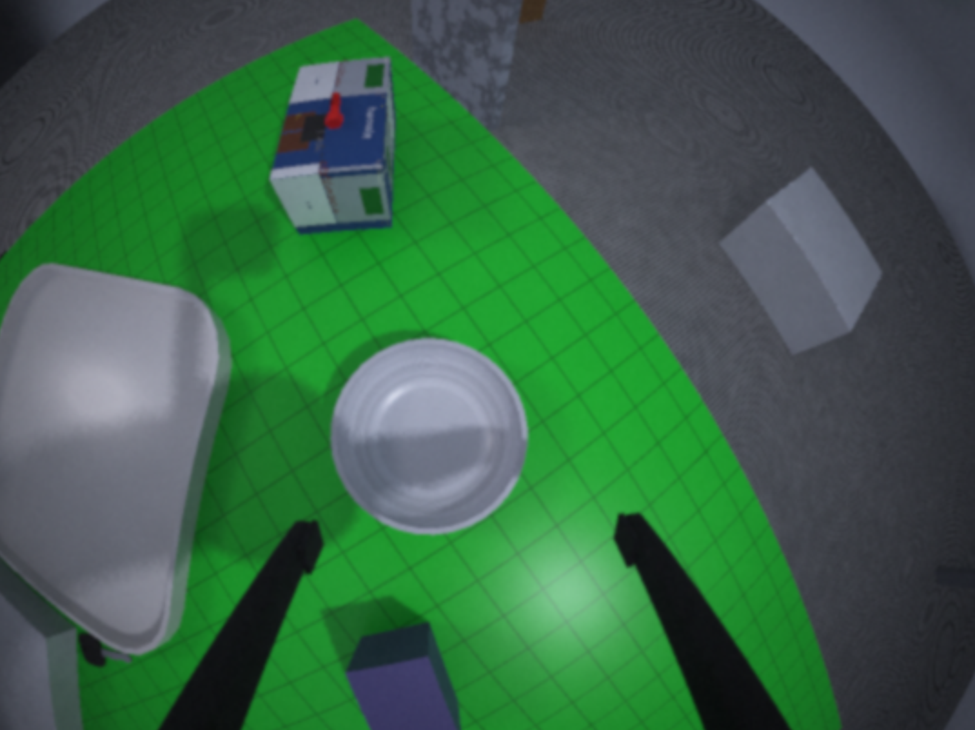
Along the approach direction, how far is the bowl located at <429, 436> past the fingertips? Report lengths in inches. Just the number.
3.7
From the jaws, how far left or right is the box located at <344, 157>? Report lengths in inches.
2.7 to the left
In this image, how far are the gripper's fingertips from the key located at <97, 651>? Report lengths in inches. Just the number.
12.6
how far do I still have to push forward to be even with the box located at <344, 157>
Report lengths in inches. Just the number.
4.4
